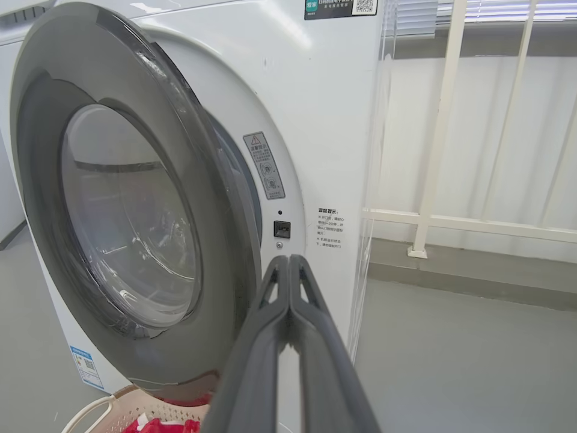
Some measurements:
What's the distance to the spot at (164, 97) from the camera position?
24.3 cm
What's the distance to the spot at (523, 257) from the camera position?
125.8 cm
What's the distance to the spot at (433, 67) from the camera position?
111.9 cm
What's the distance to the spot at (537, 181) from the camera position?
113.2 cm
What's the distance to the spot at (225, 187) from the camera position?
23.6 cm
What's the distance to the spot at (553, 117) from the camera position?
107.0 cm
